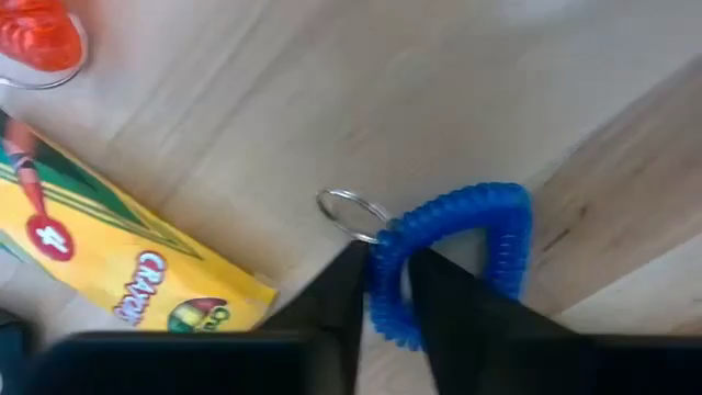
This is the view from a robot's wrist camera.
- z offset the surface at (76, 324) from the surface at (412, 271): 2.8 cm
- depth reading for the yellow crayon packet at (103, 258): 8.8 cm
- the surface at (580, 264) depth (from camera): 8.9 cm
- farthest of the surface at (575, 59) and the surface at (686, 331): the surface at (686, 331)
